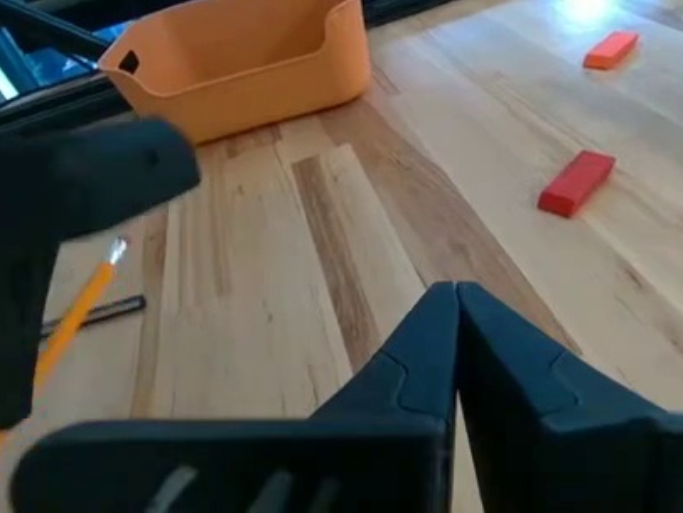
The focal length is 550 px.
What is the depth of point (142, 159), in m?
0.17
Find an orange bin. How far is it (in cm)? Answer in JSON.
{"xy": [275, 34], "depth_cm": 51.5}
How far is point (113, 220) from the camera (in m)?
0.17
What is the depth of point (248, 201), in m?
0.36
